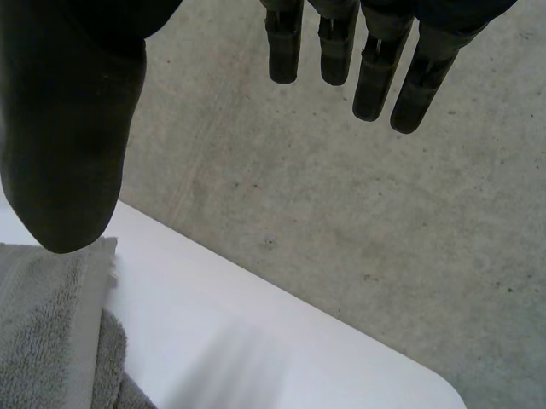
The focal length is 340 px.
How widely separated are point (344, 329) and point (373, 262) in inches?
5.60

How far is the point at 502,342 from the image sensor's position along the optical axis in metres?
0.612

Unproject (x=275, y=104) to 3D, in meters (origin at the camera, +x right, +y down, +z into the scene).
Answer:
(0.010, -0.186, 0.643)

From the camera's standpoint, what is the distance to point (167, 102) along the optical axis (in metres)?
0.689

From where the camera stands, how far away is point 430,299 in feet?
2.067

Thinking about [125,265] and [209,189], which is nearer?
[125,265]

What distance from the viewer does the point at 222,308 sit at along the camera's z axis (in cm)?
56.1

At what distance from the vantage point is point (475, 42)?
55.8cm

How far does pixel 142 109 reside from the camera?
2.310ft

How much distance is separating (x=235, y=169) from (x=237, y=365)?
0.360 meters

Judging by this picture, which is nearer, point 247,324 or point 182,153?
point 247,324

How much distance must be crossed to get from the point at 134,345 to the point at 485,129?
642 millimetres

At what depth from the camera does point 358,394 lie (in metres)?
0.504

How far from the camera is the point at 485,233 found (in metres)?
0.593

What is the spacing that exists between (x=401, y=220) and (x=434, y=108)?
20.6 cm

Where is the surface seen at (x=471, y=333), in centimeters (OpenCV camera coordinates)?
(37.6, 24.7, 62.2)

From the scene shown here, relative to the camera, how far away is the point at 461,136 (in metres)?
0.581

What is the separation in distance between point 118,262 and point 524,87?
0.728 m

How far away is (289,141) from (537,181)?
43.2 centimetres

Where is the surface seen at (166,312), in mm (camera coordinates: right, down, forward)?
(-154, 166, 501)
